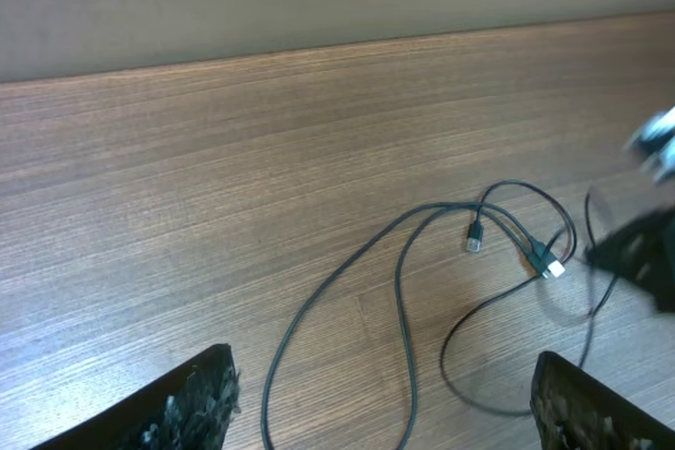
Straight-line range from the fingertips to the small plug near (474, 229): 353 mm.
